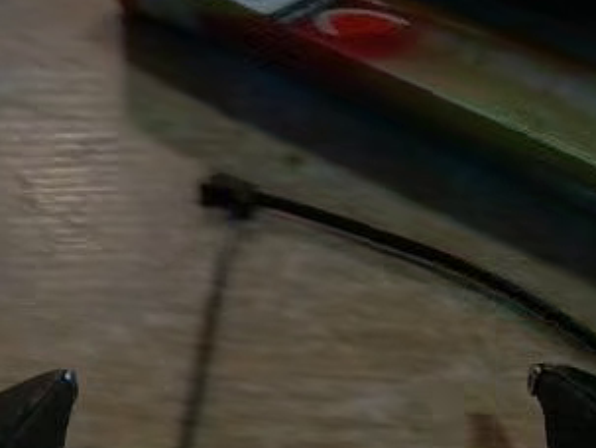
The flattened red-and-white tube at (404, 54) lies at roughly 149 mm from the camera.
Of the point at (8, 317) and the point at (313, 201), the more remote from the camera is the point at (313, 201).
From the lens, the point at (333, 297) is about 143 mm away.
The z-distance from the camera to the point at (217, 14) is 158 mm.
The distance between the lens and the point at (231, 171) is 158 mm.
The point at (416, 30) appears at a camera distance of 154 mm.
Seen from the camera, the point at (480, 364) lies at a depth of 138 mm.
